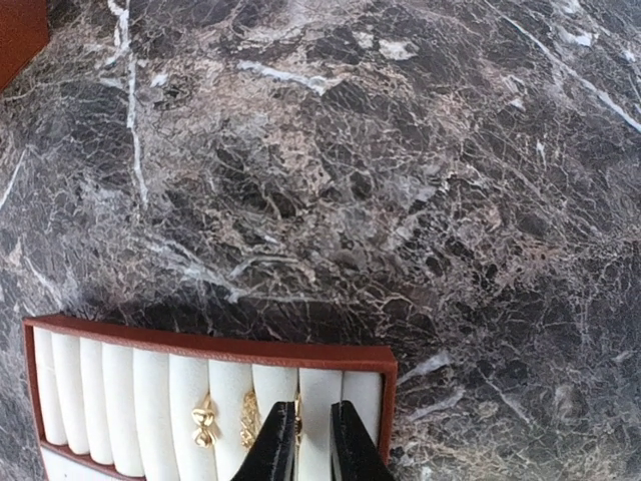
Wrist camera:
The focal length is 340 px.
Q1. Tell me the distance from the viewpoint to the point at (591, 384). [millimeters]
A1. Approximately 106 mm.

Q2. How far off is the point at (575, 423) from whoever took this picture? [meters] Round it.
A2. About 0.10 m from the camera.

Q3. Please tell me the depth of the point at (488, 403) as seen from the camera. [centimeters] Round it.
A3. It's about 11 cm away.

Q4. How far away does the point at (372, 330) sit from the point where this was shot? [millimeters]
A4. The depth is 120 mm.

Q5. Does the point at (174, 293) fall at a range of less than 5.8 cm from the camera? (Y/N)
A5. N

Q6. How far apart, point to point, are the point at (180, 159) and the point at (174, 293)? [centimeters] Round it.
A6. Best guess: 6 cm.

